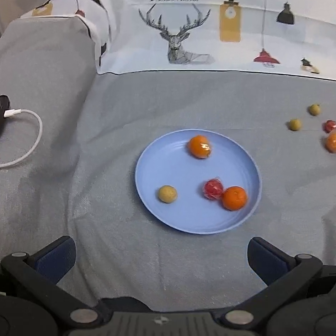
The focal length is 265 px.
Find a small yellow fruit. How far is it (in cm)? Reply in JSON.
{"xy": [167, 193], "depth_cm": 39.3}
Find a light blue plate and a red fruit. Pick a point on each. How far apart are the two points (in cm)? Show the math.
Light blue plate: at (171, 169), depth: about 44.0 cm
Red fruit: at (212, 188), depth: about 39.6 cm
Difference across the image: about 6.9 cm
Depth difference = 44.0 - 39.6 = 4.4 cm
Straight-line distance = sqrt(difference across the image^2 + depth difference^2) = sqrt(6.9^2 + 4.4^2) = 8.2 cm
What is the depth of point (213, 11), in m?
0.615
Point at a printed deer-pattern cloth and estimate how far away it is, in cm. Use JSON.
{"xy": [242, 33], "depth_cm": 65.1}
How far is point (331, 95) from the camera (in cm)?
58.3
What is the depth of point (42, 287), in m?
0.070
